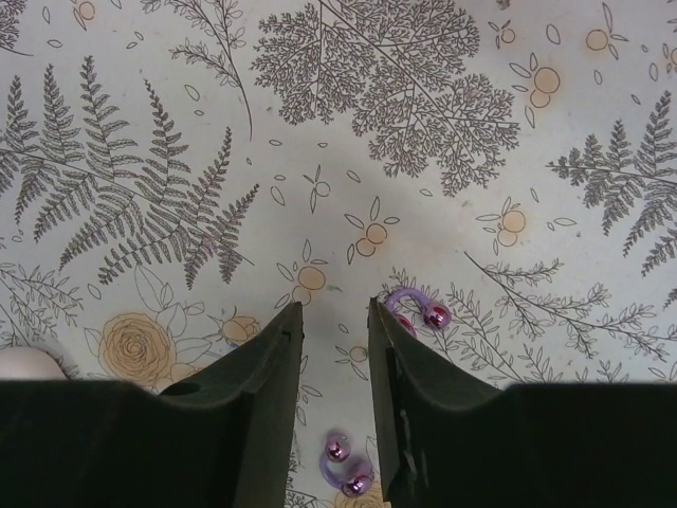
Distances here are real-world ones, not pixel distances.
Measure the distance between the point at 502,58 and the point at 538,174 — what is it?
51 millimetres

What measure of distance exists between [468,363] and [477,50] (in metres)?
0.139

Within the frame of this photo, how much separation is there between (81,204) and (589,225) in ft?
0.774

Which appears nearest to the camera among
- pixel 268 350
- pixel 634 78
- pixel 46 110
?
pixel 268 350

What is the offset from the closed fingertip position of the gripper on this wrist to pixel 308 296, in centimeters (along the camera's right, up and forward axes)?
(-1.3, 0.1, 4.8)

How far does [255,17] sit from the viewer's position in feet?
0.585

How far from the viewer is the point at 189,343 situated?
20.7 centimetres

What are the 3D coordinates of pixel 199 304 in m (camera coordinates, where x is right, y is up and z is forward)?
(-0.068, -0.022, 0.203)

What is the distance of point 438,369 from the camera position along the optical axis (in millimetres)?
87

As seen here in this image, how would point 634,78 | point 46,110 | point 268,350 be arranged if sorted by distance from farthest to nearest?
1. point 46,110
2. point 634,78
3. point 268,350

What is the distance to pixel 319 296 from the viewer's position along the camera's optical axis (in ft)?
0.647

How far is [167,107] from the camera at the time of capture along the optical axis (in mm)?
188

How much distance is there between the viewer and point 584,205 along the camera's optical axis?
0.180 meters

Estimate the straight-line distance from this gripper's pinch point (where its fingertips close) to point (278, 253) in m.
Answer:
0.057

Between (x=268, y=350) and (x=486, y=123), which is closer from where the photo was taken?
(x=268, y=350)

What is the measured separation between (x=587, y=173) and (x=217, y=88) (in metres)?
0.166

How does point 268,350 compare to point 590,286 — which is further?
point 590,286

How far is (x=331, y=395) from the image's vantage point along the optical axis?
0.205 metres

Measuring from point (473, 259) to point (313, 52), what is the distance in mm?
115

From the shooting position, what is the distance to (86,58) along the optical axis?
7.38 inches

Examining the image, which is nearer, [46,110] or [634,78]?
[634,78]

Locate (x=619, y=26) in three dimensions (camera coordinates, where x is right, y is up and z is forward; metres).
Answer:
(0.114, 0.094, 0.167)

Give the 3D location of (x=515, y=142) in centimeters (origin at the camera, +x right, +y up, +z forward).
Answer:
(7.6, 5.0, 17.8)

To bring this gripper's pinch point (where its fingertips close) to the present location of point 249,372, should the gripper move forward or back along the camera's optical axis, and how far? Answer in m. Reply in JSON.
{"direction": "back", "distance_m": 0.064}

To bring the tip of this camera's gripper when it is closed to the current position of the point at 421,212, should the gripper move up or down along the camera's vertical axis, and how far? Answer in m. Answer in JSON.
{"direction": "up", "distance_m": 0.040}

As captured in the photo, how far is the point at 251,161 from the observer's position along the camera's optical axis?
0.189 m

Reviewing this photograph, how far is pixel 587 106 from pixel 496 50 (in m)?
0.045
